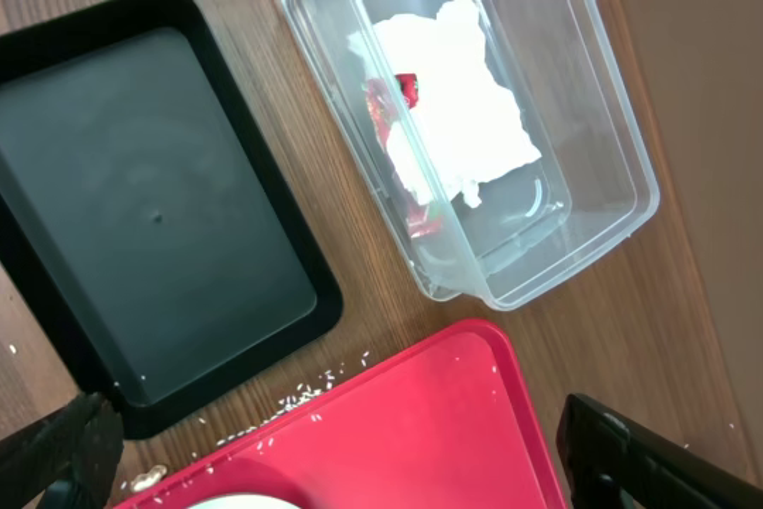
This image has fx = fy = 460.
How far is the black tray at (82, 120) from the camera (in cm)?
32.3
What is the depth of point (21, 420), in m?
0.319
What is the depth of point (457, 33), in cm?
40.4
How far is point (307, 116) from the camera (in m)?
0.383
